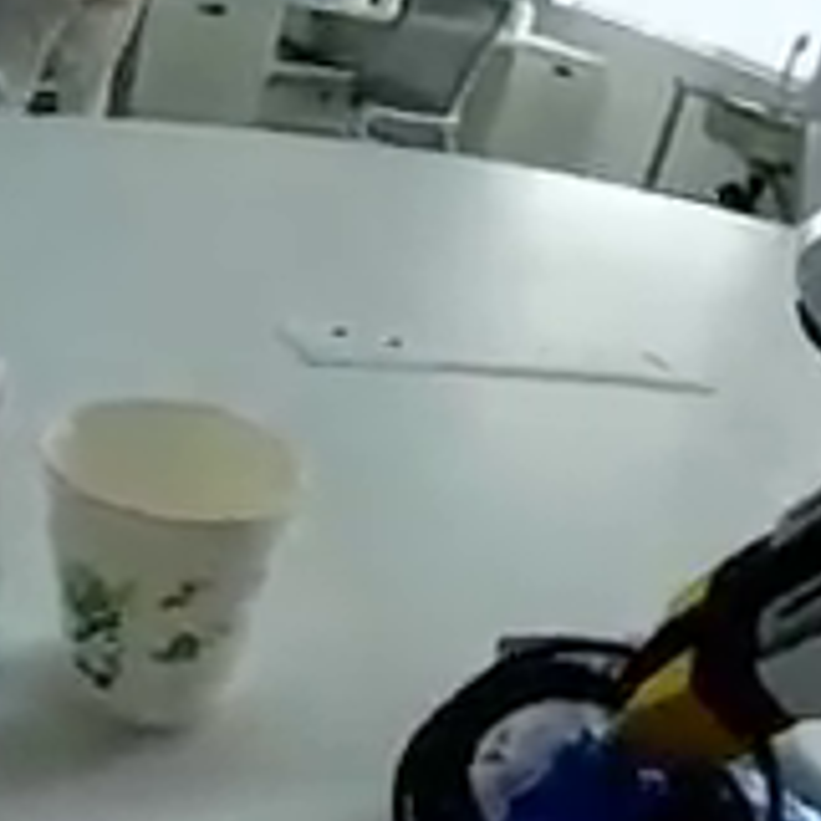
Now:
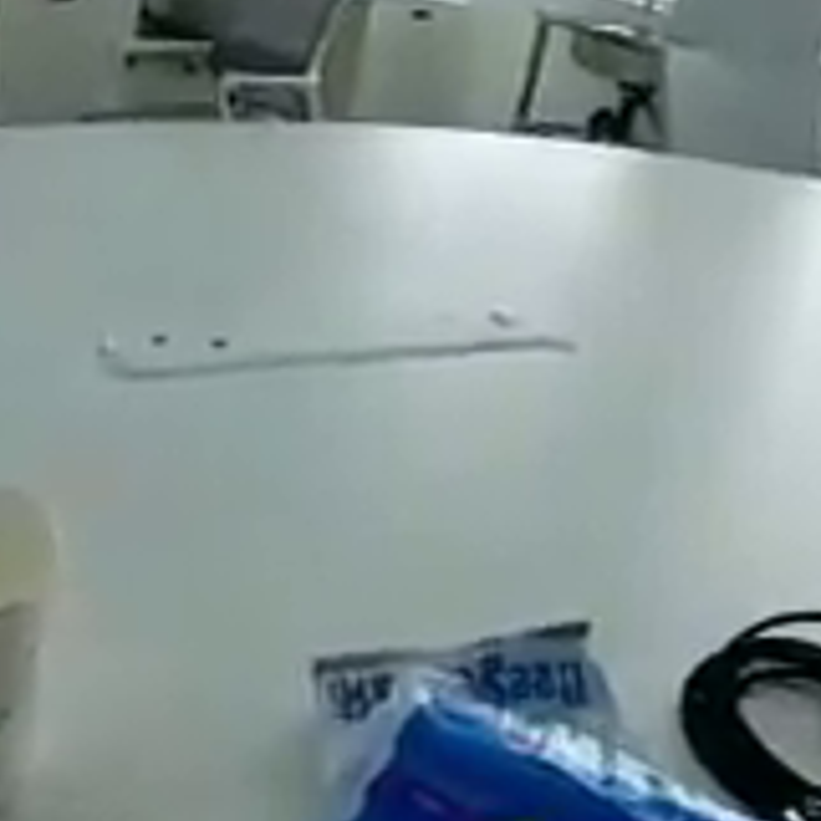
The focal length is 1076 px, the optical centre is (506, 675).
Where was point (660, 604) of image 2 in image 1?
hidden
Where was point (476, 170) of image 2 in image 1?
[631, 219]
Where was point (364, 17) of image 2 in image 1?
[507, 67]
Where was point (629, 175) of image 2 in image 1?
[769, 244]
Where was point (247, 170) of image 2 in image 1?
[420, 189]
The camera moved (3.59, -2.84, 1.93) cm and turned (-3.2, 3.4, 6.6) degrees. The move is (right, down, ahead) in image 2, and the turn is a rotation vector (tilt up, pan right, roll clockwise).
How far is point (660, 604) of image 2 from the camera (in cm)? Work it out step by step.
Same point in image 1: hidden, so can't triangulate
Estimated depth: about 45.6 cm
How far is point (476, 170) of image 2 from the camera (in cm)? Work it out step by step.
Same point in image 1: (631, 219)
Lens distortion: too large to triangulate
Estimated depth: about 103.8 cm
